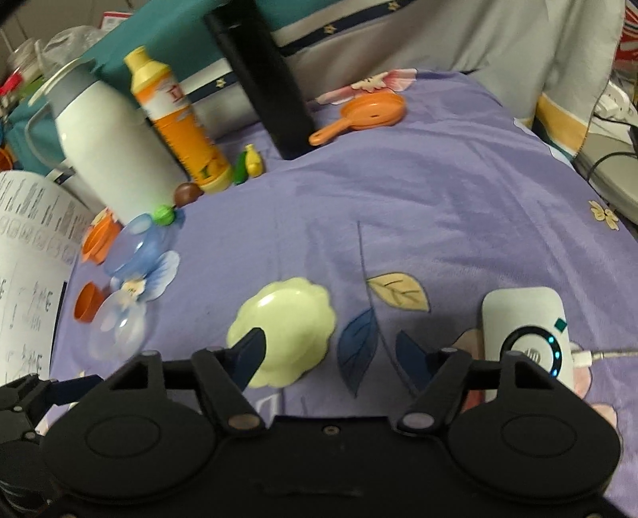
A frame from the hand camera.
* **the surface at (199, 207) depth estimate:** 394 mm.
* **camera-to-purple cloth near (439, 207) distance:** 251 mm.
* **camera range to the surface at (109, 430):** 41 mm.
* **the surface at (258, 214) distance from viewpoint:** 332 mm.
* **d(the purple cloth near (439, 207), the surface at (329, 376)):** 171 mm.
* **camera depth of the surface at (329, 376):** 197 mm.
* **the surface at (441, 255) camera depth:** 223 mm.
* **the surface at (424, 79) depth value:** 400 mm.
